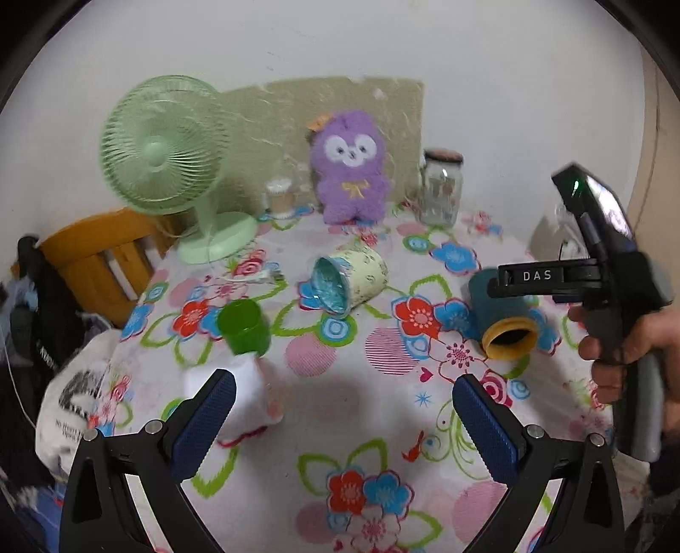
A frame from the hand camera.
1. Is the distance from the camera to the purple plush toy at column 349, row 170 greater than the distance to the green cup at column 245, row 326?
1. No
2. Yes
2. Yes
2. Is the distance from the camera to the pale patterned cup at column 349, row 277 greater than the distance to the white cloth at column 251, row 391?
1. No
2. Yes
2. Yes
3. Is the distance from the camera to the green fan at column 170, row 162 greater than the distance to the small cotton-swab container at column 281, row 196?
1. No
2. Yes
1. No
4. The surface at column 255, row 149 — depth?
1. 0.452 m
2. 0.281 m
1. 0.452 m
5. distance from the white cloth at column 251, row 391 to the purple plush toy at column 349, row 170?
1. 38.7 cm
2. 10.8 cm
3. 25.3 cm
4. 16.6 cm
1. 38.7 cm
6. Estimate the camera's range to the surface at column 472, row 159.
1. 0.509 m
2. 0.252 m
1. 0.509 m
